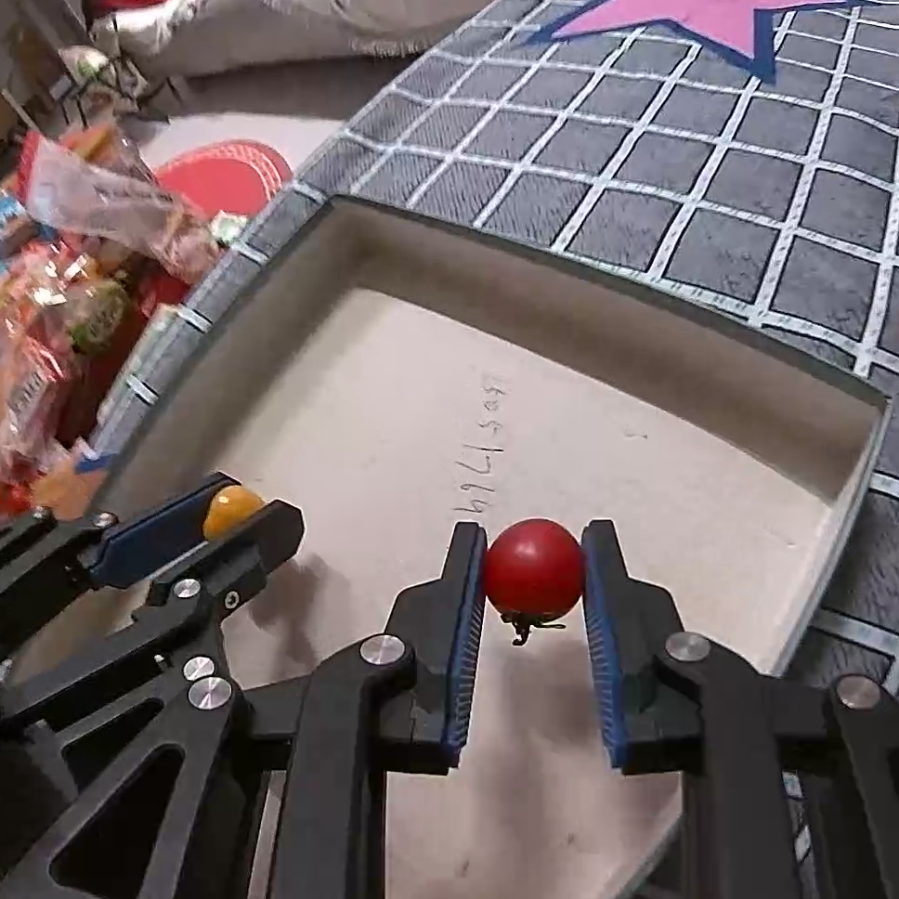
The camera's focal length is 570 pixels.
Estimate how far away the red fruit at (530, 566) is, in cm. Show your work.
Physical size: about 2.0 cm
Endpoints: (507, 529), (561, 617)
Size in pixels = sqrt((561 - 507)^2 + (617 - 529)^2) = 103 px
Depth = focal length * physical size / size in pixels = 570 * 2.0 / 103 = 11.1 cm
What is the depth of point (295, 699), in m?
0.07
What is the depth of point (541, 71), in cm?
27.9
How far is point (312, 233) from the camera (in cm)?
20.9
